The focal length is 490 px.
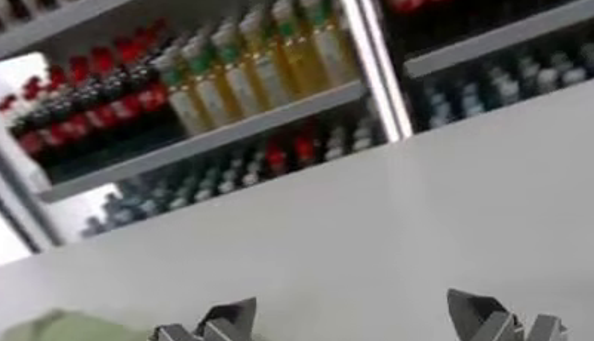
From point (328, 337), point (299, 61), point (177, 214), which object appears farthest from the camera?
point (299, 61)

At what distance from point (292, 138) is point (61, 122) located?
55.5 centimetres

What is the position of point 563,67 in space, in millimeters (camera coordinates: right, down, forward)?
(596, -231, 1059)

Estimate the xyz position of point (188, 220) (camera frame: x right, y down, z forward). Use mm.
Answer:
(-131, 62, 615)

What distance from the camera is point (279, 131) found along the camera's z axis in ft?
4.275

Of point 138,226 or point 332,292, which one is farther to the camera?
point 138,226

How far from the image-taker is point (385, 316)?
34.2 cm

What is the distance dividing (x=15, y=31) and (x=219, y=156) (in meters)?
0.561

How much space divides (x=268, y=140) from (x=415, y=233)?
0.902 meters

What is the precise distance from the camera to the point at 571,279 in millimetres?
300

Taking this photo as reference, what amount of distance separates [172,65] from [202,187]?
0.336 meters

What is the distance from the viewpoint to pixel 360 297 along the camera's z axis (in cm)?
37.1

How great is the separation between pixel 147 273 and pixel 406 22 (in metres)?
0.744

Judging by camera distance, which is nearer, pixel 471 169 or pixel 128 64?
pixel 471 169

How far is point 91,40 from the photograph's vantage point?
4.852 feet

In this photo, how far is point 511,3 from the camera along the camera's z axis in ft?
3.217

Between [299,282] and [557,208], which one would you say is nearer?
[557,208]

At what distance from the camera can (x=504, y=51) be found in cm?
120.4

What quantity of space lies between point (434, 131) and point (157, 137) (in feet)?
2.749

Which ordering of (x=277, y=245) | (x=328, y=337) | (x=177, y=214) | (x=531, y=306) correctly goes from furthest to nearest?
(x=177, y=214)
(x=277, y=245)
(x=328, y=337)
(x=531, y=306)

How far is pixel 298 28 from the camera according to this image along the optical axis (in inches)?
42.32

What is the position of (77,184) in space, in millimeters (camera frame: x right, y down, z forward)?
(-548, 38, 1289)

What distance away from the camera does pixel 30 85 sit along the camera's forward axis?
4.375 ft
